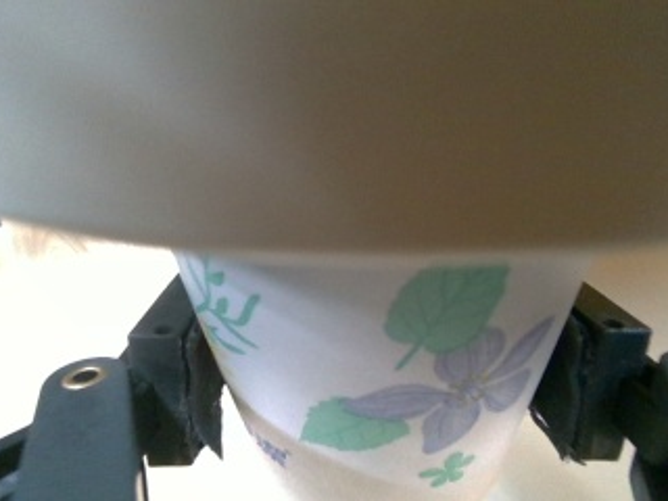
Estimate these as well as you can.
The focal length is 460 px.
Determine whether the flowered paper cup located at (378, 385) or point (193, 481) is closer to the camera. flowered paper cup located at (378, 385)
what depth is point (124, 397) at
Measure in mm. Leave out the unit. 61
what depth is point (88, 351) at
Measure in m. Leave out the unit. 0.241
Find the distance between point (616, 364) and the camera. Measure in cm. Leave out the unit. 7.1
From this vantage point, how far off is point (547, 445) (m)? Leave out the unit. 0.191
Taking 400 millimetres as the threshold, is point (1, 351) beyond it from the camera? no
